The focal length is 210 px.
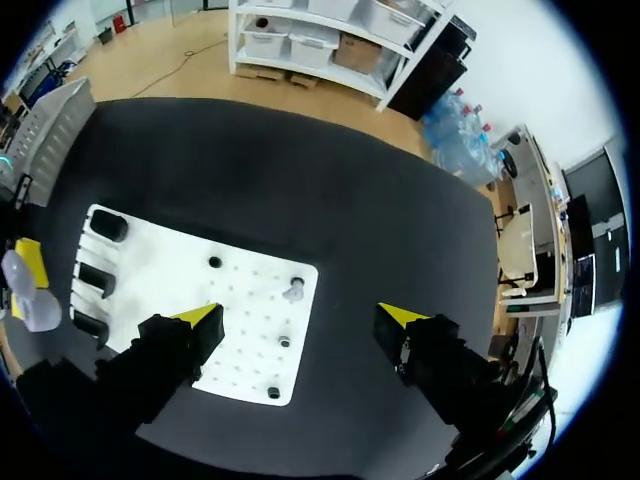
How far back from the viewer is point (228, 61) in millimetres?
1190

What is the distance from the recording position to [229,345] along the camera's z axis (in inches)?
6.77

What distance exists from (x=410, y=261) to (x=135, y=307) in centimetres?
32.4

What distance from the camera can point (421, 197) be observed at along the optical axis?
272mm

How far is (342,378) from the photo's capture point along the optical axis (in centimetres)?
19.4

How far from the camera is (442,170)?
0.987 feet

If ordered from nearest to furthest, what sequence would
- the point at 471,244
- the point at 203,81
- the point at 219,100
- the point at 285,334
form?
the point at 285,334 < the point at 219,100 < the point at 471,244 < the point at 203,81

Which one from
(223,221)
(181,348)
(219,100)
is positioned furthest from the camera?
(219,100)

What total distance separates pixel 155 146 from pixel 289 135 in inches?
7.05

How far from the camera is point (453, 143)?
1.099m

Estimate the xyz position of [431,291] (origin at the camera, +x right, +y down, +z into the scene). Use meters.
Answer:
(0.168, 0.079, 0.242)

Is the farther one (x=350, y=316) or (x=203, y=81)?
(x=203, y=81)

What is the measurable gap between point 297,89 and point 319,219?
140.5cm

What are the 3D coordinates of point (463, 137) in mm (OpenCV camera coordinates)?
(1038, -635, 1008)

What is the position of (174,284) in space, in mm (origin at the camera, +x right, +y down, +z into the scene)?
(-129, 50, 173)

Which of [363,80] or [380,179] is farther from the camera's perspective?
[363,80]

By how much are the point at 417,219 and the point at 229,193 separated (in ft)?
0.786

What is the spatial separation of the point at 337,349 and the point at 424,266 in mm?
155

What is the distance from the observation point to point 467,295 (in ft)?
0.846

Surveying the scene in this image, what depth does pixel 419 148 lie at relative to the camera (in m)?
1.328

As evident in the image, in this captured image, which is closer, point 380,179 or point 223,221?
point 223,221

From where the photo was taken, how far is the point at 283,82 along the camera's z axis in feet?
4.012

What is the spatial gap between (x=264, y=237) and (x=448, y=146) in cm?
153.1
